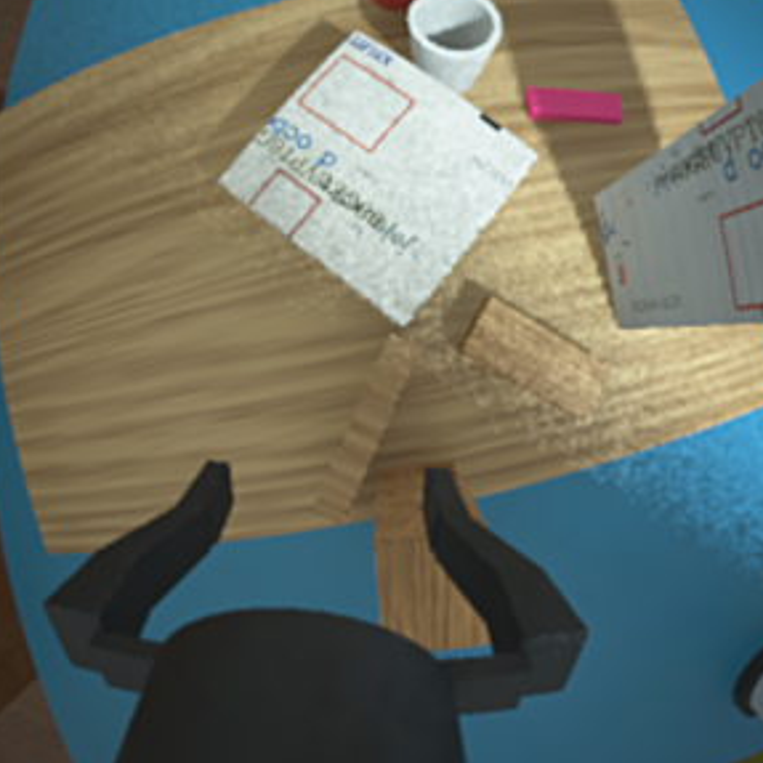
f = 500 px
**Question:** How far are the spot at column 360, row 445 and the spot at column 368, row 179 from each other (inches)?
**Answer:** 5.7 inches.

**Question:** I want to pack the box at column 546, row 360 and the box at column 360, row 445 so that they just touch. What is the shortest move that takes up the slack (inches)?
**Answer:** 1.0 inches.

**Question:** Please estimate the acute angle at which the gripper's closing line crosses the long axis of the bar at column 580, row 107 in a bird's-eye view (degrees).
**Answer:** 4 degrees.

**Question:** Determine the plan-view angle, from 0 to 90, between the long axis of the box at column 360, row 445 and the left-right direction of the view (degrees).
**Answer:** 66 degrees.

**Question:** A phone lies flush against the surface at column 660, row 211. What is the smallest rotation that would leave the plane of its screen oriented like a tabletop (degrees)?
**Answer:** 90 degrees.

